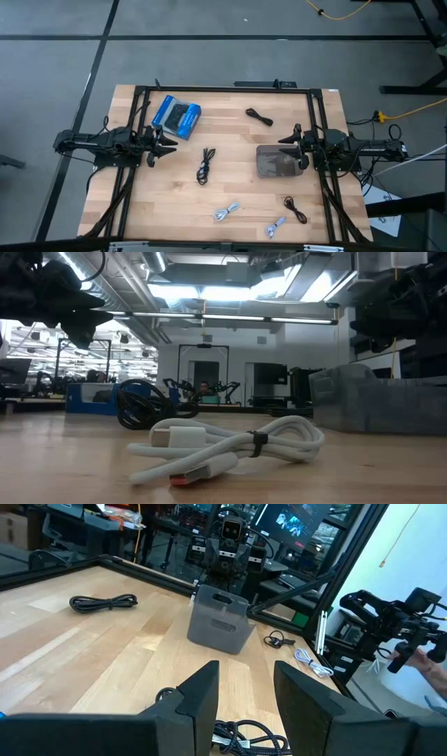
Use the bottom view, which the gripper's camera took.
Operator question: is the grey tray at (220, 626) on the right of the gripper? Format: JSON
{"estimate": false}

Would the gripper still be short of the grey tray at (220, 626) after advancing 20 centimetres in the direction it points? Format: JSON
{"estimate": true}

